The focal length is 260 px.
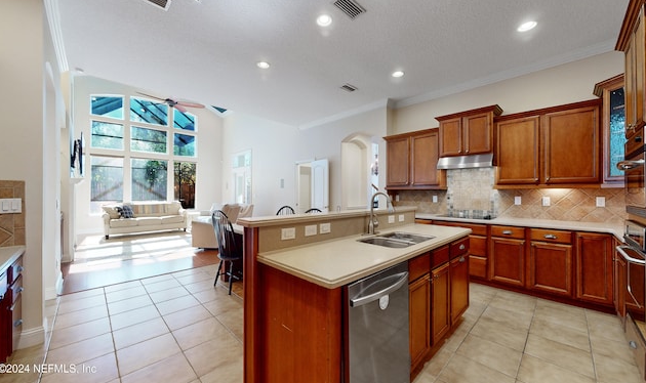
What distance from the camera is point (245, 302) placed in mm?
1649

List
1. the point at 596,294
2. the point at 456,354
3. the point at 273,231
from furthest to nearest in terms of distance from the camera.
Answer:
the point at 596,294 > the point at 456,354 > the point at 273,231

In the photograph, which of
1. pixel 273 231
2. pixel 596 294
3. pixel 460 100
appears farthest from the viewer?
pixel 460 100

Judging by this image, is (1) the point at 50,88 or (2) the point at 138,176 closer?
(1) the point at 50,88

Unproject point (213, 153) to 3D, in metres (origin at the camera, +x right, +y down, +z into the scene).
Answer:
(-4.34, -1.53, 10.40)

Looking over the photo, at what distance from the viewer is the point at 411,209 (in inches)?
123

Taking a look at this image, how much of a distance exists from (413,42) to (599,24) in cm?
187

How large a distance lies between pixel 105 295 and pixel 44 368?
148 centimetres

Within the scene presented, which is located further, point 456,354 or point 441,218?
point 441,218

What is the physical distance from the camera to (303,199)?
6.89 metres

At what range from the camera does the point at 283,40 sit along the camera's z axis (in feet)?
10.0

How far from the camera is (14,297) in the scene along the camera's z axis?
75.6 inches

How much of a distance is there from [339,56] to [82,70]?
392cm

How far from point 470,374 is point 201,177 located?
33.4 ft

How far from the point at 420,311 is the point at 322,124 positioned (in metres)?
5.13

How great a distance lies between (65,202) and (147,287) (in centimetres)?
256

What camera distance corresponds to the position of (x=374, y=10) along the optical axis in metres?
2.54

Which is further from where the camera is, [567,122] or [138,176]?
[138,176]

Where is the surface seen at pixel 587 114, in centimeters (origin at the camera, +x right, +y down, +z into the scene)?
(308, -90, 301)

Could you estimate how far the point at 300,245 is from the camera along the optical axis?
1.81 m

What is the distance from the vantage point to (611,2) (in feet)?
7.91

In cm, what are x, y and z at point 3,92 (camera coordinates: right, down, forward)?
(-250, -77, 206)

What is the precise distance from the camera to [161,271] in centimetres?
416
